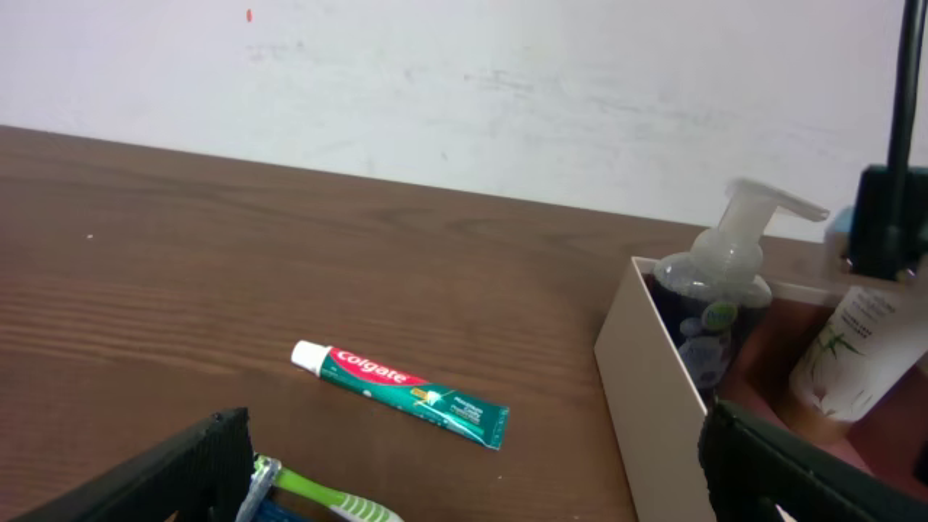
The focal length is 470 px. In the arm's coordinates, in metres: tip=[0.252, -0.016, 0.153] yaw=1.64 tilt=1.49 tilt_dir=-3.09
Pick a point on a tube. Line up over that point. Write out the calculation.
Tube: pixel (427, 399)
Spot straight below the gripper: below the picture
Gap right in the picture ≈ 0.005 m
Gap up in the picture ≈ 0.146 m
Picture right, in the arm's axes = (cos(yaw), sin(yaw)) = (cos(1.64), sin(1.64)) = (-0.069, 0.998)
Picture up, in the arm's axes = (-sin(yaw), cos(yaw)) = (-0.998, -0.069)
Move = gap right × picture right + gap up × picture up = 0.005 × (-0.069, 0.998) + 0.146 × (-0.998, -0.069) = (-0.146, -0.005) m
Target = tip + move = (0.252, -0.016) + (-0.146, -0.005) = (0.106, -0.021) m
Length of the move = √((-0.146)² + (-0.005)²) = 0.146 m
Lined up before moving (within 0.02 m)? 0.146 ≥ 0.02, so no
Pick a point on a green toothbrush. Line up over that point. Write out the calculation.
Green toothbrush: pixel (324, 495)
Spot straight below the gripper: below the picture
Gap right in the picture ≈ -0.043 m
Gap up in the picture ≈ 0.079 m
Picture right, in the arm's axes = (cos(yaw), sin(yaw)) = (cos(1.64), sin(1.64)) = (-0.069, 0.998)
Picture up, in the arm's axes = (-sin(yaw), cos(yaw)) = (-0.998, -0.069)
Move = gap right × picture right + gap up × picture up = -0.043 × (-0.069, 0.998) + 0.079 × (-0.998, -0.069) = (-0.076, -0.048) m
Target = tip + move = (0.252, -0.016) + (-0.076, -0.048) = (0.176, -0.064) m
Length of the move = √((-0.076)² + (-0.048)²) = 0.090 m
Lined up before moving (within 0.02 m)? 0.090 ≥ 0.02, so no
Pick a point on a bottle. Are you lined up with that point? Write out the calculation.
Bottle: pixel (711, 292)
Spot straight below the gripper: below the picture
Gap right in the picture ≈ 0.164 m
Gap up in the picture ≈ 0.175 m
Picture right, in the arm's axes = (cos(yaw), sin(yaw)) = (cos(1.64), sin(1.64)) = (-0.069, 0.998)
Picture up, in the arm's axes = (-sin(yaw), cos(yaw)) = (-0.998, -0.069)
Move = gap right × picture right + gap up × picture up = 0.164 × (-0.069, 0.998) + 0.175 × (-0.998, -0.069) = (-0.186, 0.152) m
Target = tip + move = (0.252, -0.016) + (-0.186, 0.152) = (0.066, 0.136) m
Length of the move = √((-0.186)² + 0.152²) = 0.240 m
Lined up (within 0.02 m)? 0.240 ≥ 0.02, so no
